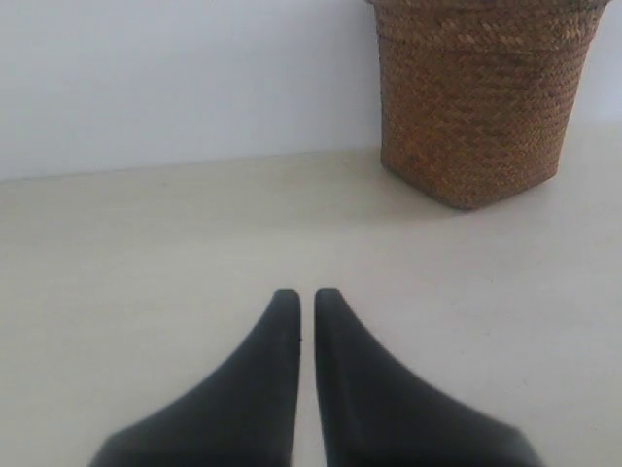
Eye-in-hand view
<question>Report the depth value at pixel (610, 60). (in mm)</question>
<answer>696 mm</answer>
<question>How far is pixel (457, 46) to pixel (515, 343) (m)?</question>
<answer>0.262 m</answer>
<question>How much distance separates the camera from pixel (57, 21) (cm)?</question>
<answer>55.9 cm</answer>
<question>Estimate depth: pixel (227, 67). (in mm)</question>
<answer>614 mm</answer>
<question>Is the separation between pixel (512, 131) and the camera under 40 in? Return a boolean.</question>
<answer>true</answer>
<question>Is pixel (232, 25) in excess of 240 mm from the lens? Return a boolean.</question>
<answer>true</answer>
